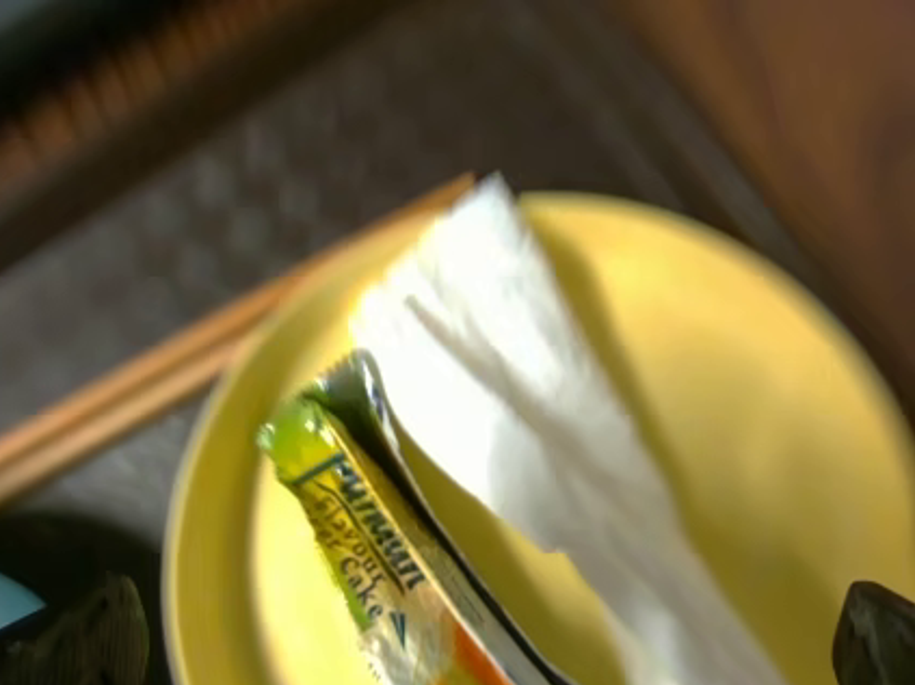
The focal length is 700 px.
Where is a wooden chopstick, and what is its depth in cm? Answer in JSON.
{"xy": [176, 368], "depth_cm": 19.1}
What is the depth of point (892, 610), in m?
0.084
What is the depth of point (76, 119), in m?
0.204
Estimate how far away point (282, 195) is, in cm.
19.8
